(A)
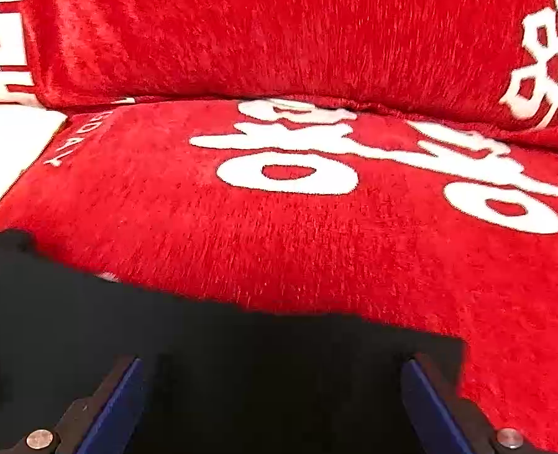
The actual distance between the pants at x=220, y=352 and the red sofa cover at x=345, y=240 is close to 15.0 centimeters.
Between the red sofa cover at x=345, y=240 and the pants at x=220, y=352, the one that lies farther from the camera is the red sofa cover.
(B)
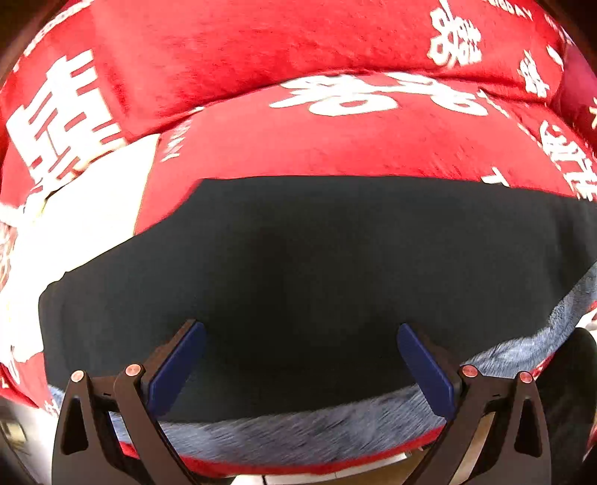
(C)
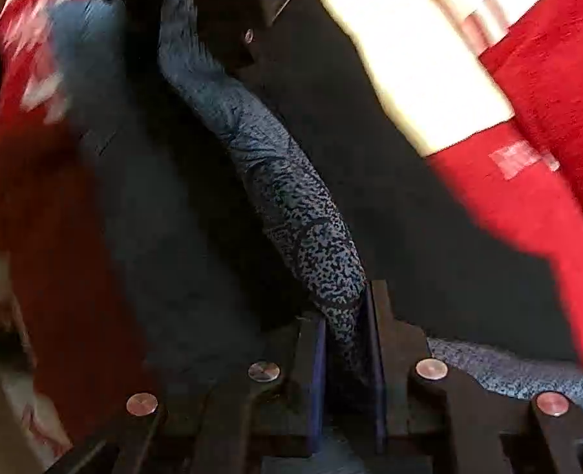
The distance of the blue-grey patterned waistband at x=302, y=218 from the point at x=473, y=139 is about 28.0 centimeters.
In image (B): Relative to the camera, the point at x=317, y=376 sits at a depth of 10.1 centimeters.
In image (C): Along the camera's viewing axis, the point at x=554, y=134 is 40.3 centimeters out.
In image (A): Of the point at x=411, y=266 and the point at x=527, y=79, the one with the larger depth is the point at x=527, y=79.
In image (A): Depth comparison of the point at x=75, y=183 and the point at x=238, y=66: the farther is the point at x=238, y=66.
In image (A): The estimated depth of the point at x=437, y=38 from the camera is 33.6 centimeters.
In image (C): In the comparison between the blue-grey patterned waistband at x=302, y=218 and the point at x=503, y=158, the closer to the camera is the blue-grey patterned waistband at x=302, y=218.
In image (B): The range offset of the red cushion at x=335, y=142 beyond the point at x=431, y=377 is 15.1 centimeters.
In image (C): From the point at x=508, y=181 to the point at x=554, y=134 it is 16.7 centimeters.
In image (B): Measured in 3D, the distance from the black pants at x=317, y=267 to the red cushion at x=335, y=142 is 15.8 centimeters.
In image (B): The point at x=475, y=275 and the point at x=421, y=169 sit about 11.9 centimeters from each other.
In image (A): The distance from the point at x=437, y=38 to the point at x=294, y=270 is 28.5 centimeters.
